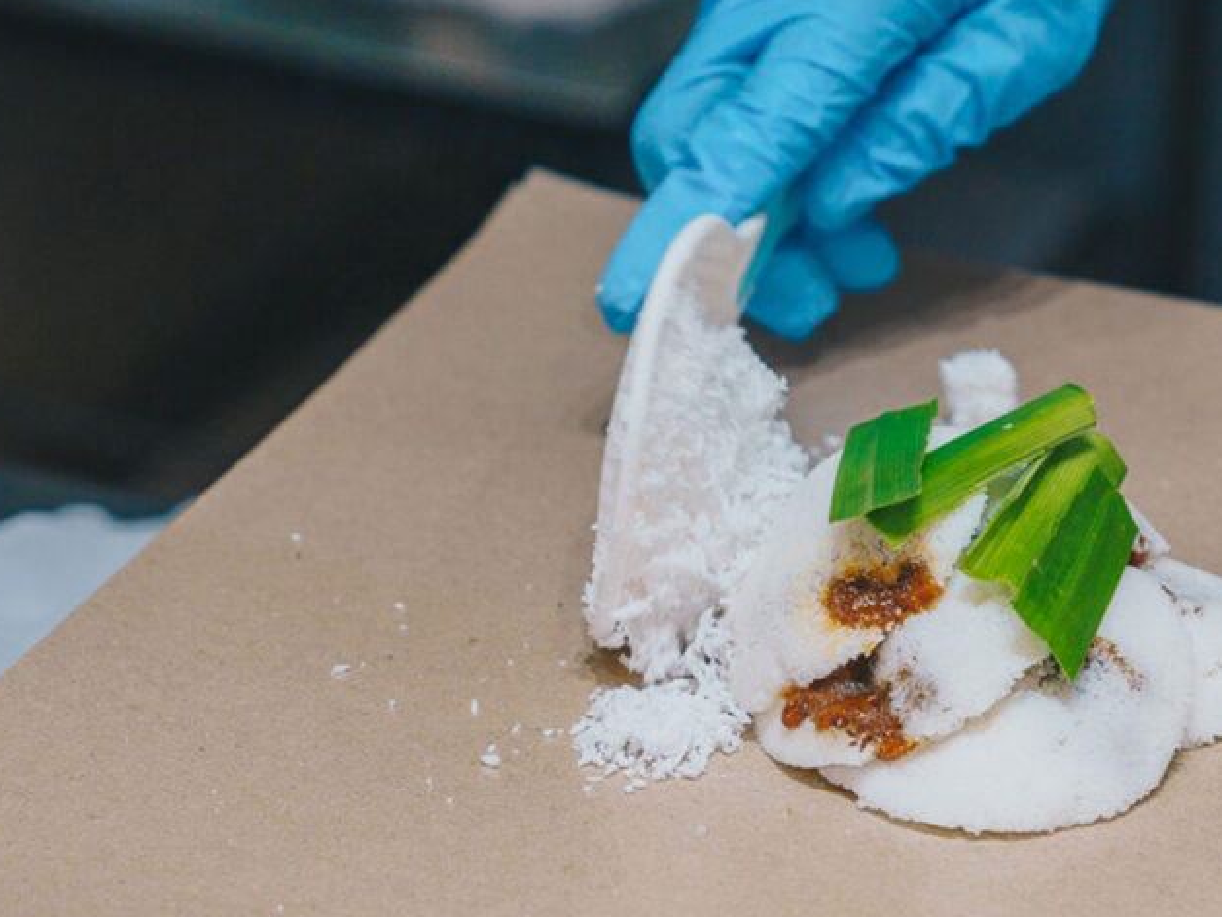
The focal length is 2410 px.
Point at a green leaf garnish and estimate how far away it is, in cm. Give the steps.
Location: (1061, 546)
Edges: (1053, 657), (1080, 435)
Apparent span = √((1080 - 1053)² + (657 - 435)²) = 224 px
Physical span ≈ 5.0 cm
Depth = focal length · physical span / apparent span = 2410 · 5.0 / 224 = 53.8 cm
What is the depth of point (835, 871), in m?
0.520
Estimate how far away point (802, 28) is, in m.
0.644
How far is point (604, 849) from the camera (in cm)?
52.2
